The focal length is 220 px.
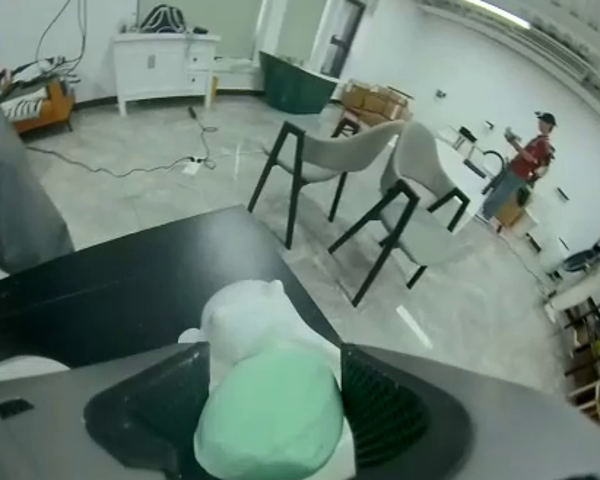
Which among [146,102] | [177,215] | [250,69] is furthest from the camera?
[250,69]

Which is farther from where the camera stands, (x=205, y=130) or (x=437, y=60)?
(x=437, y=60)

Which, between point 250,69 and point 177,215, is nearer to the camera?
point 177,215

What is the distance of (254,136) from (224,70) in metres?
1.246

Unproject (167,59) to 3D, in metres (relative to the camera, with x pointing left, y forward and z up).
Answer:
(1.200, 1.457, 1.706)

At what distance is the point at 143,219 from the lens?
1.021 meters

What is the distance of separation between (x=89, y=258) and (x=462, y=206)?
1.315 meters

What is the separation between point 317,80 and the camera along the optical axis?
7.814 ft

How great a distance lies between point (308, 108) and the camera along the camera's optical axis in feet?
9.005

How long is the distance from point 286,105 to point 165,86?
4.862ft

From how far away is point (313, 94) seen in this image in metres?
2.550

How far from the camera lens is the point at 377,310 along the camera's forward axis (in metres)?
1.166

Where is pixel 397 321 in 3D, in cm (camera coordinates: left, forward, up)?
(-56.1, 115.9, -46.2)

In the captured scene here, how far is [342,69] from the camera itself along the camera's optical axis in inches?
136.21

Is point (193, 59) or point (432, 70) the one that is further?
point (432, 70)

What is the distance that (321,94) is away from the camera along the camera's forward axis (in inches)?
103.78

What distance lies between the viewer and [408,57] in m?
3.535

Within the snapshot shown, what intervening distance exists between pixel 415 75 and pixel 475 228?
11.454 feet

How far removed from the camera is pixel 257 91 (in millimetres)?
2728

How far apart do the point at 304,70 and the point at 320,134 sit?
2.575ft

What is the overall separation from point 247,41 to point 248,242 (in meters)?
3.425

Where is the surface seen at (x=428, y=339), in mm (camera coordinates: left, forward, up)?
(-768, 1145, -583)

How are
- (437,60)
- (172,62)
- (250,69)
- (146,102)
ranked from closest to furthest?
(172,62)
(146,102)
(250,69)
(437,60)
